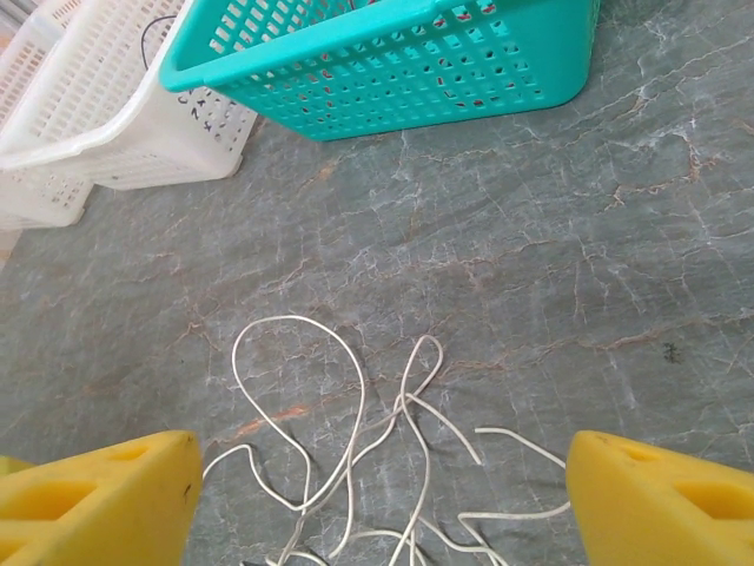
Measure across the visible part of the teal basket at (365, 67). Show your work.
True span ≈ 24.0 cm
Edges: (160, 70), (588, 70)
Span in the image = 588 - 160 = 428 px
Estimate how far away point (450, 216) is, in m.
0.254
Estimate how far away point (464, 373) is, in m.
0.213
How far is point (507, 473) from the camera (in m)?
0.186
